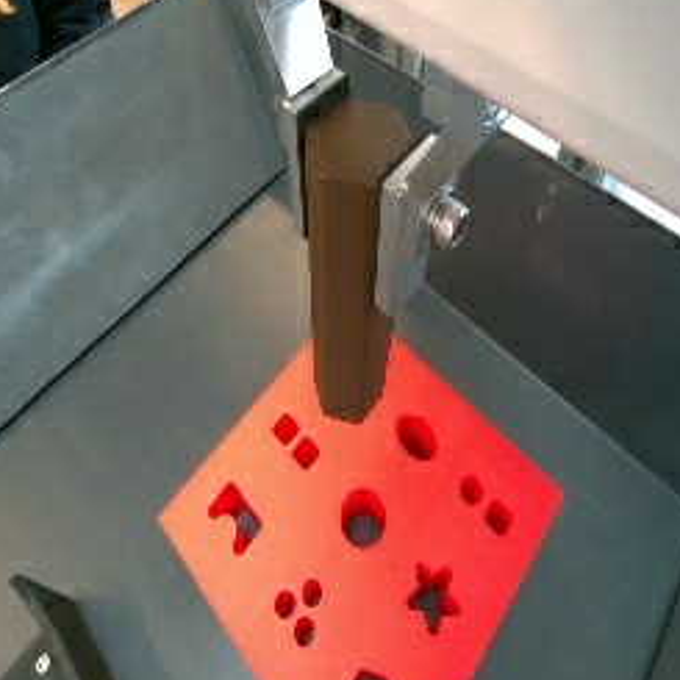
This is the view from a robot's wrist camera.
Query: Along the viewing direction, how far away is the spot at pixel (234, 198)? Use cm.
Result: 54.9 cm
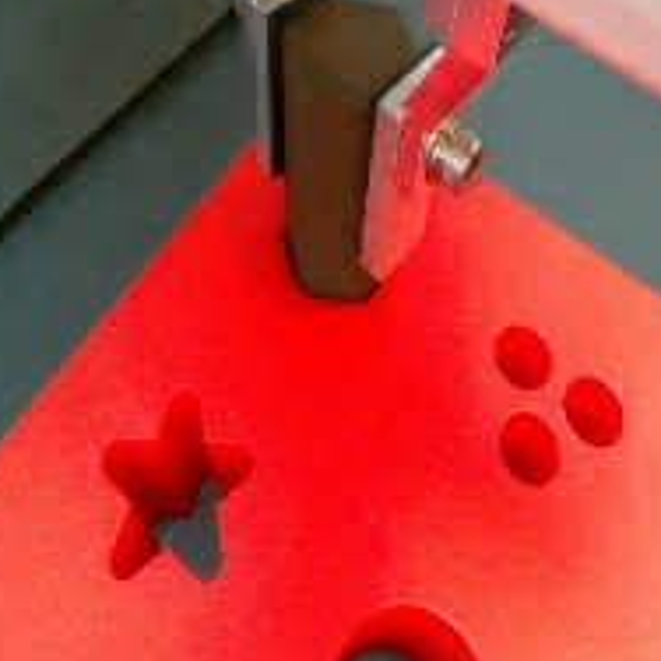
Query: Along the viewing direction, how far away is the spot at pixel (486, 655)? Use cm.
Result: 12.0 cm
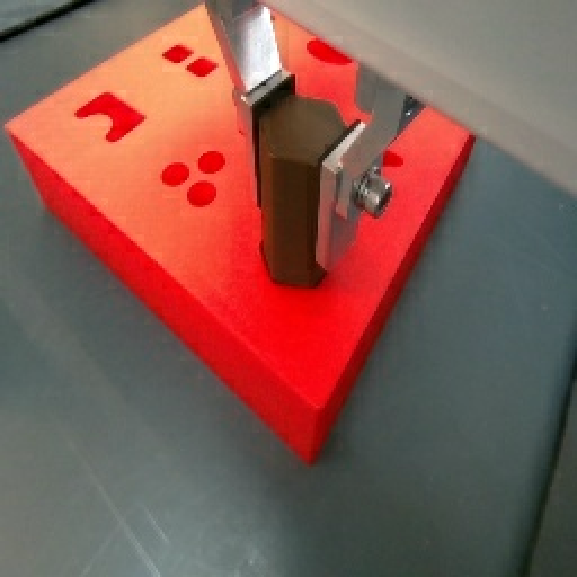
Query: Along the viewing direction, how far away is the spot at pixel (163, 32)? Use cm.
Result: 27.4 cm
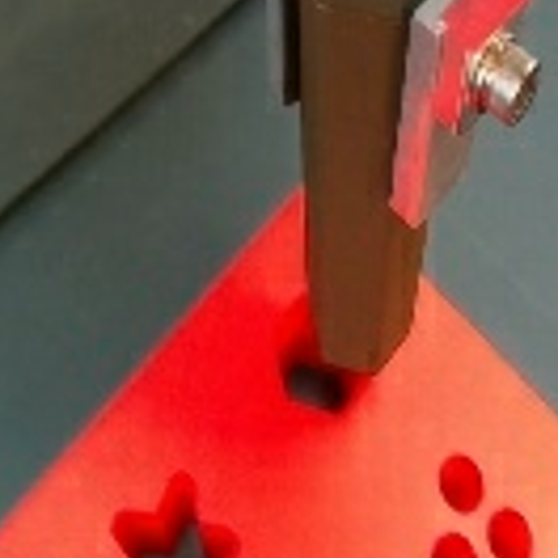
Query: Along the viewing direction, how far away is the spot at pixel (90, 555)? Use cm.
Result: 20.4 cm
